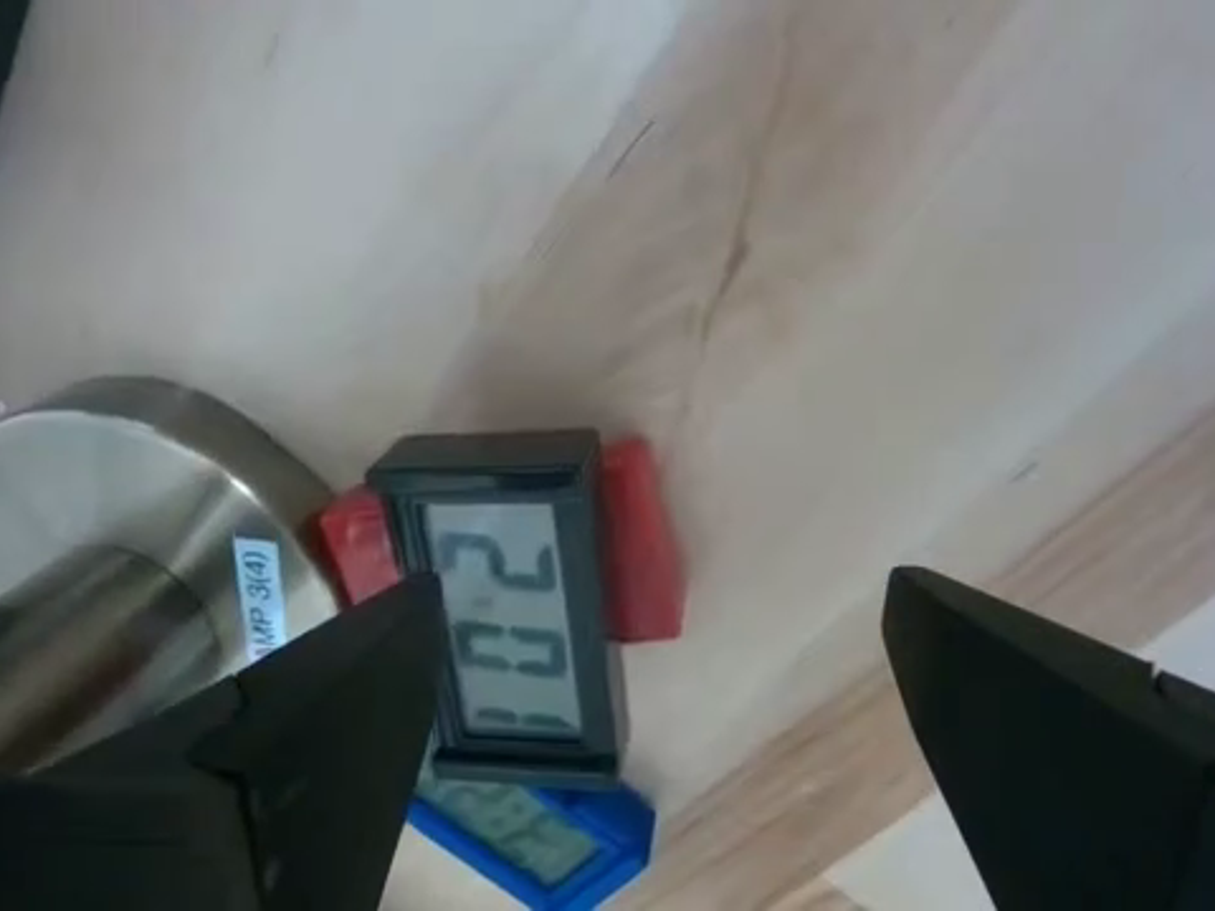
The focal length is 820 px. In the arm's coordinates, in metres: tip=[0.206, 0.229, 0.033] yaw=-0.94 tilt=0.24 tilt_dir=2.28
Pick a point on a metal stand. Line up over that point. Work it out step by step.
Metal stand: at (87, 517)
Where the gripper would land: (719, 472)
Offset right in the image ≈ -0.126 m
Offset up in the image ≈ -0.012 m
Image right, in the arm's axes = (cos(yaw), sin(yaw)) = (cos(-0.94), sin(-0.94)) = (0.590, -0.808)
Image up, in the arm's axes = (-sin(yaw), cos(yaw)) = (0.808, 0.590)
Move = offset right × image right + offset up × image up = -0.126 × (0.590, -0.808) + (-0.012) × (0.808, 0.590) = (-0.084, 0.095) m
Goal = tip + move = (0.206, 0.229) + (-0.084, 0.095) = (0.122, 0.324) m
Distance to move = √((-0.084)² + 0.095²) = 0.127 m
Lined up already (within 0.02 m)? 0.127 ≥ 0.02, so no
